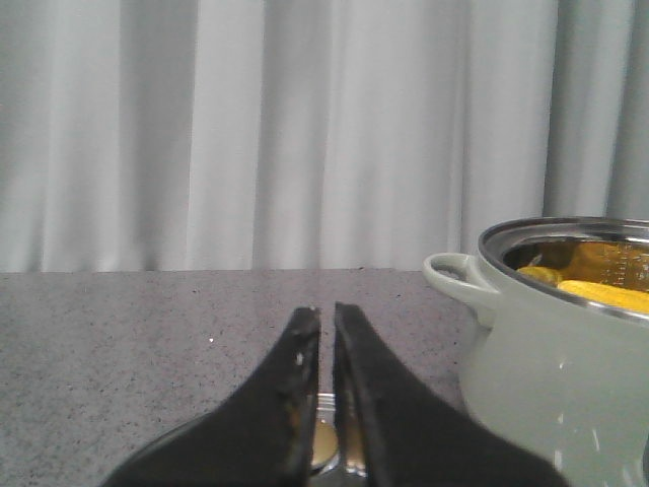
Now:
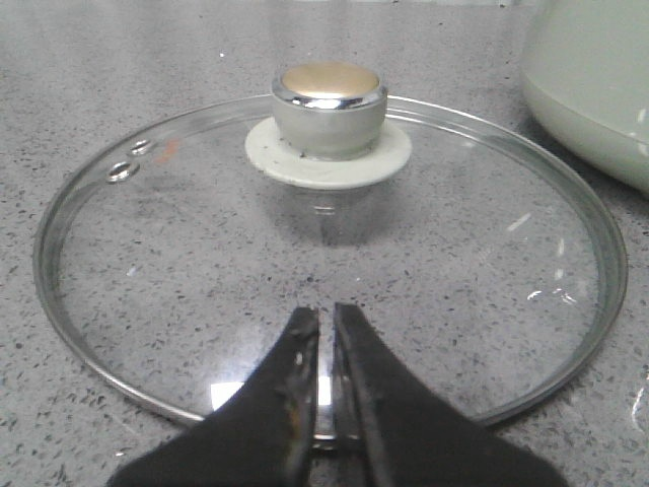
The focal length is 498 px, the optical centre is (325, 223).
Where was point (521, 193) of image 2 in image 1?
out of view
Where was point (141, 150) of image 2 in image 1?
hidden
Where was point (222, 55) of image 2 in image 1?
[211, 340]
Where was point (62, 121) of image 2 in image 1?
[67, 433]
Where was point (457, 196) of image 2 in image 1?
out of view
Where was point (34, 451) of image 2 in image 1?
out of view
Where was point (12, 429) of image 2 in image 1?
out of view
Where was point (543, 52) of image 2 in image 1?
[471, 381]
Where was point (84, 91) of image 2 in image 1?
[88, 393]
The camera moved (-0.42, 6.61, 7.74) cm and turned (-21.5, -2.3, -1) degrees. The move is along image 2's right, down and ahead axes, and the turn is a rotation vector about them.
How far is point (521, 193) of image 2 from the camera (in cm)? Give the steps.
In image 1: out of view, so can't triangulate
Estimated depth: about 25.1 cm
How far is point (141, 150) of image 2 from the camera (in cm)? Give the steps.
In image 1: hidden, so can't triangulate
Estimated depth: about 28.2 cm
